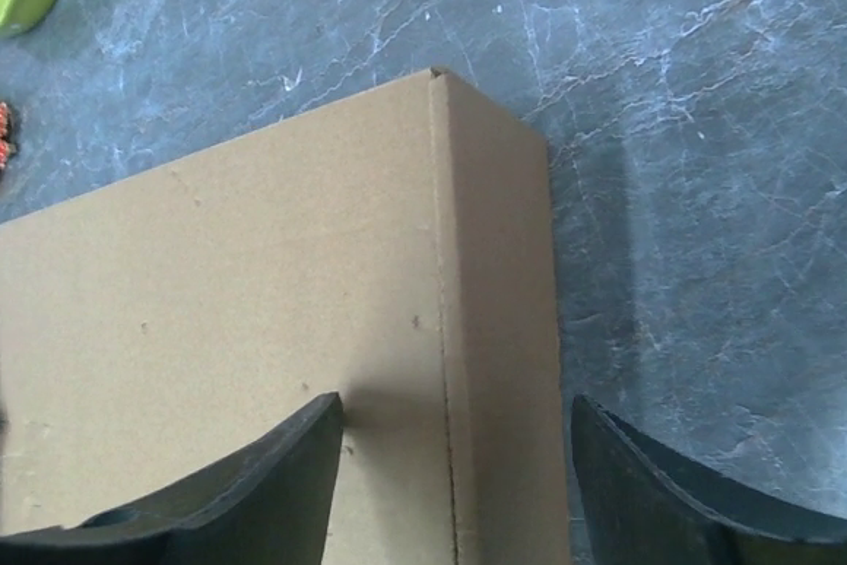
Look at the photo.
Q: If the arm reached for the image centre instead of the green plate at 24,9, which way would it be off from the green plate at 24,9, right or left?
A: right
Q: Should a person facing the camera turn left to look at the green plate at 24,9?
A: no
